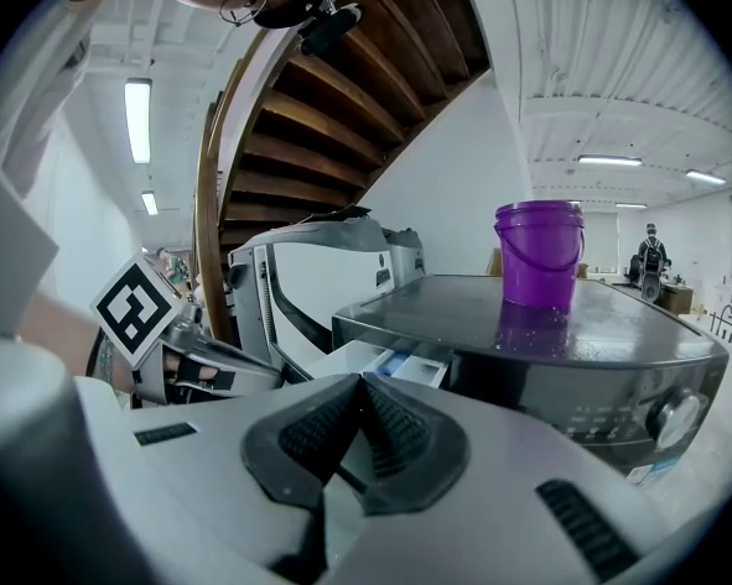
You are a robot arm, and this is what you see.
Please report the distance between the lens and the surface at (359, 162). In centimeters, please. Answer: 146.8
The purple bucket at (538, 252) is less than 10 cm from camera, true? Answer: No.
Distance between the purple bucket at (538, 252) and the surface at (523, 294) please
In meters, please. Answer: 0.079
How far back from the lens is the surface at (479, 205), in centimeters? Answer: 126.3
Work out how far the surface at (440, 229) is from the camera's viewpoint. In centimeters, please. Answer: 148.2
